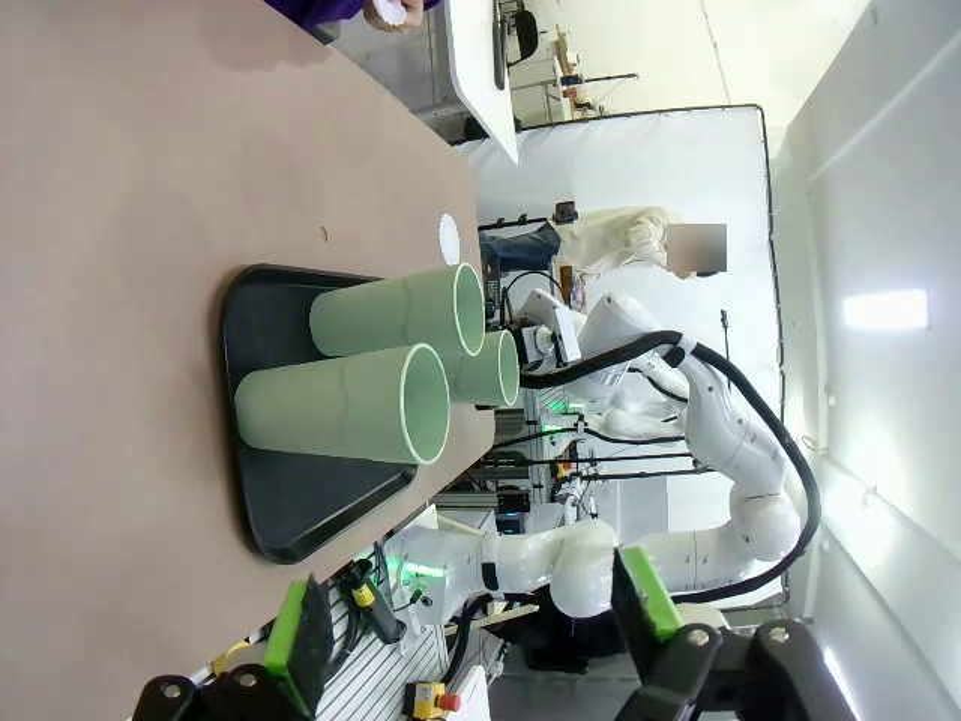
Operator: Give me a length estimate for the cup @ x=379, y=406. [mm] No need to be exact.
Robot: 169 mm
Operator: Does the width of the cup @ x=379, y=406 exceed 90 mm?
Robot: Nope
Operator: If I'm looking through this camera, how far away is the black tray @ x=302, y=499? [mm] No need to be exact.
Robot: 507 mm
